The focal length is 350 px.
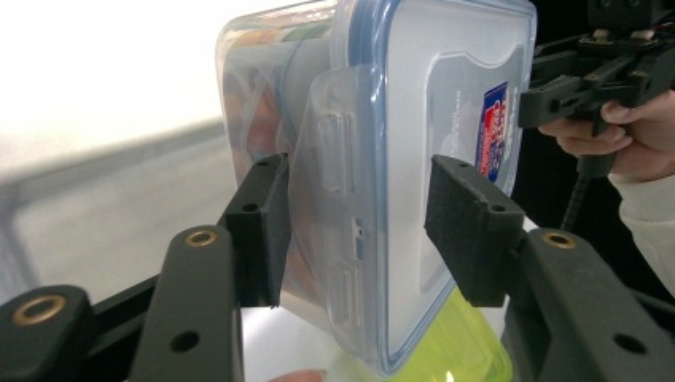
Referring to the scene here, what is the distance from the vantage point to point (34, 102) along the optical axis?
31.9 centimetres

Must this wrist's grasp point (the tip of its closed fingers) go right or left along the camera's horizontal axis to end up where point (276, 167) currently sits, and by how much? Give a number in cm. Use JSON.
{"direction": "left", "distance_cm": 2.8}

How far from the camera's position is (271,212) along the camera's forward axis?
0.087m

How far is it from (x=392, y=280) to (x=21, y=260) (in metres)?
0.289

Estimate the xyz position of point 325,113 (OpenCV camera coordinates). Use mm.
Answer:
(-4, -22, 100)

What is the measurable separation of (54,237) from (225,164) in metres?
0.170

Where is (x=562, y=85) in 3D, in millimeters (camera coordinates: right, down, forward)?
(142, -67, 216)

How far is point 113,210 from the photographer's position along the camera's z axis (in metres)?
0.307

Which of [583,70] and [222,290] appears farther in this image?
[583,70]

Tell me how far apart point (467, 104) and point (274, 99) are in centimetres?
9.8

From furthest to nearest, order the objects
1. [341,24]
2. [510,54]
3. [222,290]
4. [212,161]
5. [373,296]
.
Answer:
[212,161] > [510,54] > [373,296] > [341,24] > [222,290]

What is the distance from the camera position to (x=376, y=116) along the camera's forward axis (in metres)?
0.094

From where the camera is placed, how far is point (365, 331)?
4.86 inches

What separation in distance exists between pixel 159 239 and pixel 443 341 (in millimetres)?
305

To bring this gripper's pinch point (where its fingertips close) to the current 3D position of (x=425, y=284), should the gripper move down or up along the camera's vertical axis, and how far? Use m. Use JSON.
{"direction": "down", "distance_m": 0.040}

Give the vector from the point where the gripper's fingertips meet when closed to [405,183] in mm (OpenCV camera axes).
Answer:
(13, -5, 8)

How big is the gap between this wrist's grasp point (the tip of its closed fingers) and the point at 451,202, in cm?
2.6

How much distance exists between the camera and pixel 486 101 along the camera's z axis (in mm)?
187

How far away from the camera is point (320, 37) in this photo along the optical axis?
100 millimetres

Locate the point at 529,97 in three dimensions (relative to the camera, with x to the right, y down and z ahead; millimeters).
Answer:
(118, -57, 211)

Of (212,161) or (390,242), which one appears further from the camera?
(212,161)

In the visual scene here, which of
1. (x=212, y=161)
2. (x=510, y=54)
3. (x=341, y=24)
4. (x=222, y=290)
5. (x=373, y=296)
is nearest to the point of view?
(x=222, y=290)

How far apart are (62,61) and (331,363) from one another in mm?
391

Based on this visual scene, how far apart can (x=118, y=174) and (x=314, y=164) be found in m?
0.298

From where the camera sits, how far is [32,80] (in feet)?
1.057

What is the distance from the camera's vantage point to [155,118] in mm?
382

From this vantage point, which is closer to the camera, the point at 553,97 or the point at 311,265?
the point at 311,265
